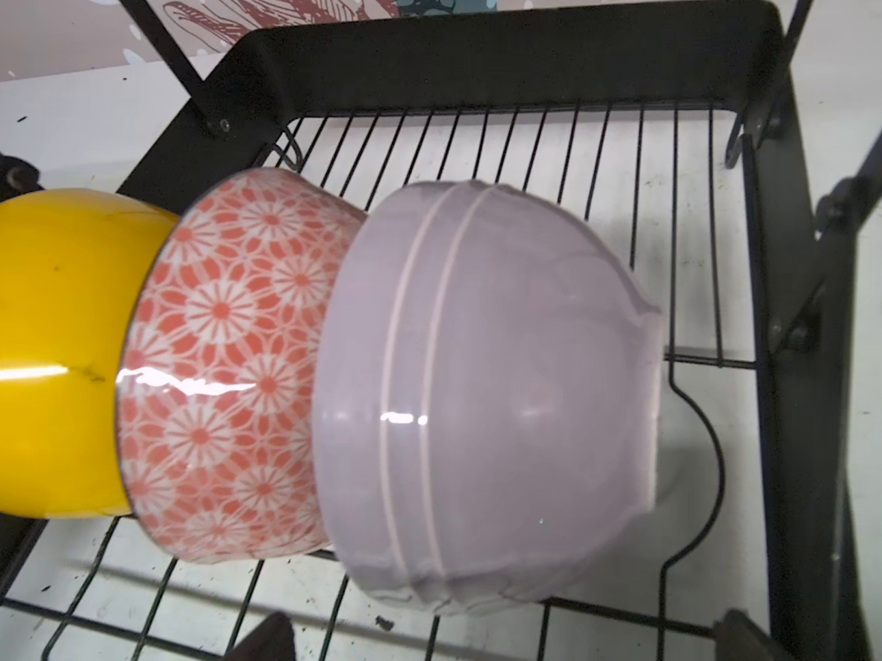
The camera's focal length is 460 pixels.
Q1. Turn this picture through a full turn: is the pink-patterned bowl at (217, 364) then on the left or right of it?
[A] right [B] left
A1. B

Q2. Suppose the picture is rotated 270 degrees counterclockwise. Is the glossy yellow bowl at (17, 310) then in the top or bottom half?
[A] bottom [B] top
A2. B

